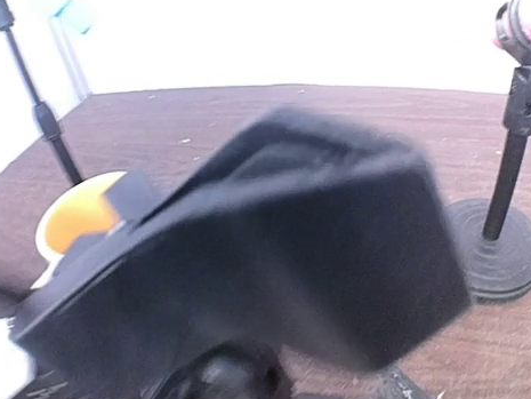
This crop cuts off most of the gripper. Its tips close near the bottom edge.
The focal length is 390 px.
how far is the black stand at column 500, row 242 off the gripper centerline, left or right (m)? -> right by 0.206 m
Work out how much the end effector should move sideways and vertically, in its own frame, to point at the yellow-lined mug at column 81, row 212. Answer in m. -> left by 0.134 m and down by 0.047 m
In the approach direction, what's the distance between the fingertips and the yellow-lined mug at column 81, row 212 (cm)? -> around 18.9 cm
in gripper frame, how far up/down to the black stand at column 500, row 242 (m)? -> down by 0.067 m
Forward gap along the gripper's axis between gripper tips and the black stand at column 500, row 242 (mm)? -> around 168 mm
